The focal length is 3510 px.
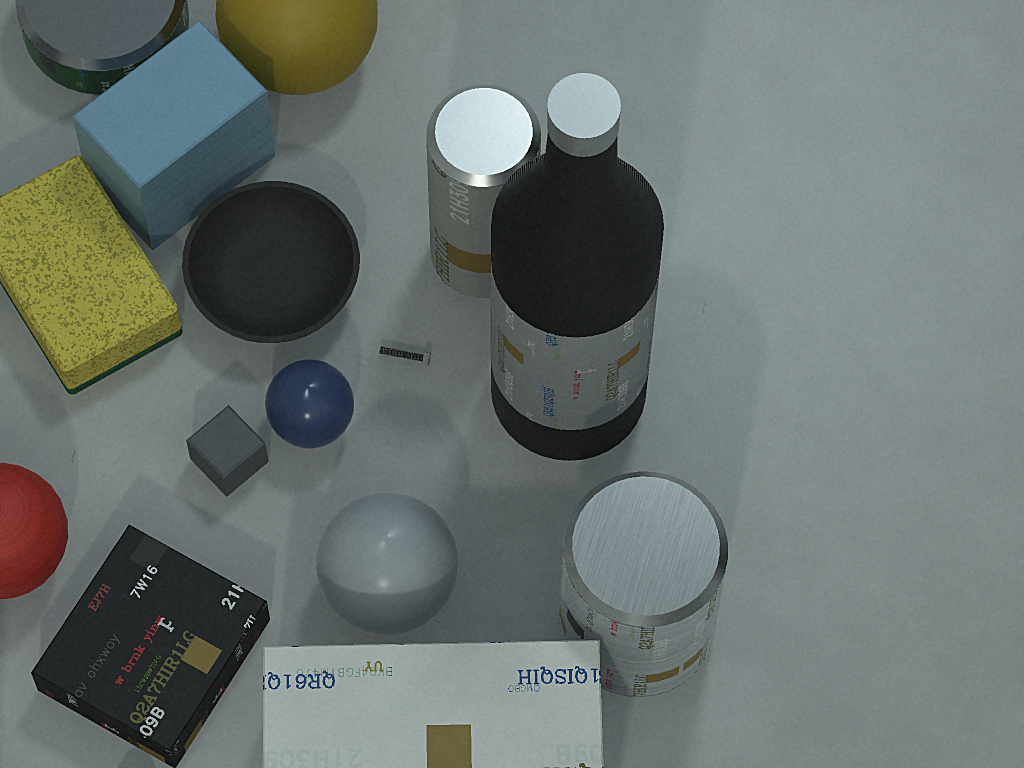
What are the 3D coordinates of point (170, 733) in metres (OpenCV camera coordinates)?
(-0.157, 0.161, 1.613)

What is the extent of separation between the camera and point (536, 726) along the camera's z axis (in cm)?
156.0

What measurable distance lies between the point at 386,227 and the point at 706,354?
0.564 ft

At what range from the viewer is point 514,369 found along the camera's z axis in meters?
1.622

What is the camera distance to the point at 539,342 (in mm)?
1573

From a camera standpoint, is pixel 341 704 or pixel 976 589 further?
pixel 976 589

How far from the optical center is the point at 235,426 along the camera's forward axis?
1.674 metres

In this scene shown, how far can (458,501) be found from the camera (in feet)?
5.541

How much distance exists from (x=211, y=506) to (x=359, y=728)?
0.177m

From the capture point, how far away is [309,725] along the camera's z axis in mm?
1559

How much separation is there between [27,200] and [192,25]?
0.460 ft

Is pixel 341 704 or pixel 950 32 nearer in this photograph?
pixel 341 704

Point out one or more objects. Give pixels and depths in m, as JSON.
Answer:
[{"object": "cube", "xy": [227, 450], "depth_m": 1.669}, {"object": "bowl", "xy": [271, 261], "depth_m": 1.733}]

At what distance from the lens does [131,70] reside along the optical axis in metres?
1.750

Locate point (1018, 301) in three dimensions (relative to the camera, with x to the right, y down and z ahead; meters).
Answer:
(0.250, -0.041, 1.731)

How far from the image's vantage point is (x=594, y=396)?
1626 mm

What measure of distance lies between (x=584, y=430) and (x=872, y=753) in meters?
0.203

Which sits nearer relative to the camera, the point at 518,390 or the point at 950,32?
the point at 518,390
